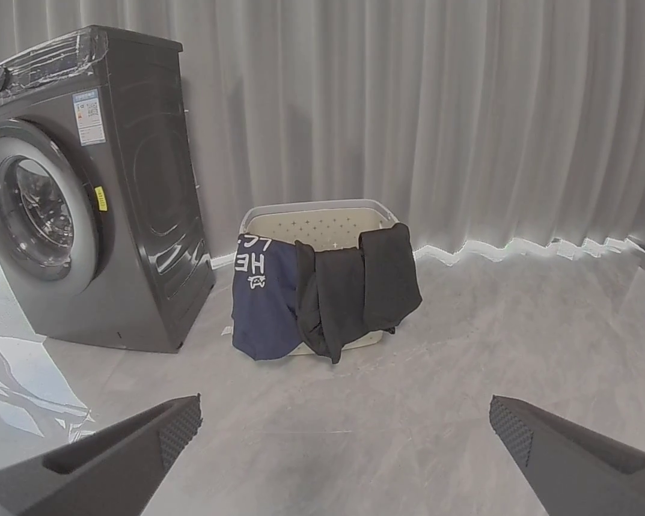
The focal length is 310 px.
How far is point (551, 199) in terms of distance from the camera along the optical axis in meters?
1.155

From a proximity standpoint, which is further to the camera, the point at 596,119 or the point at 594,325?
the point at 596,119

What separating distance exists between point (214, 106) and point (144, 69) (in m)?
0.429

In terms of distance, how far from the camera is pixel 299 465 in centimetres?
57.8

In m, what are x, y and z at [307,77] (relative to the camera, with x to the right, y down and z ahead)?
(-0.055, -0.607, 0.956)

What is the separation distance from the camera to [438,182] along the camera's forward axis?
1.158 m

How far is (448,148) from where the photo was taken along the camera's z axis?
3.575 feet

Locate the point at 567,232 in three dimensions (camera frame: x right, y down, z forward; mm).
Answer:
(1176, -111, 1250)

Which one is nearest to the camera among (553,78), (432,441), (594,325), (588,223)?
(432,441)

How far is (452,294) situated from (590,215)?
0.857 metres

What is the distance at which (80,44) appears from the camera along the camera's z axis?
1.441ft

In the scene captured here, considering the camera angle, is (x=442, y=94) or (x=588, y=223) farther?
(x=588, y=223)

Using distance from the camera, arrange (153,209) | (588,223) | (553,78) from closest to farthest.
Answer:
1. (153,209)
2. (553,78)
3. (588,223)

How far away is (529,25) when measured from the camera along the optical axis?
2.696ft

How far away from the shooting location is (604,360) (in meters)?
0.708

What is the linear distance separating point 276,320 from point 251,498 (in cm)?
37.0

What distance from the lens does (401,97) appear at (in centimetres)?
100.8

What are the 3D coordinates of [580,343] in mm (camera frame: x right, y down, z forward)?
(800, 277, 781)

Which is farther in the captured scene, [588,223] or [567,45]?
[588,223]

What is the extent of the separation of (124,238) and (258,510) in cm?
63.4

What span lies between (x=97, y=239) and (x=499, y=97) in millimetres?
1349

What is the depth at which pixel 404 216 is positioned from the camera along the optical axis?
1.212m

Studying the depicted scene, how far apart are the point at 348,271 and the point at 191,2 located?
1.035 meters
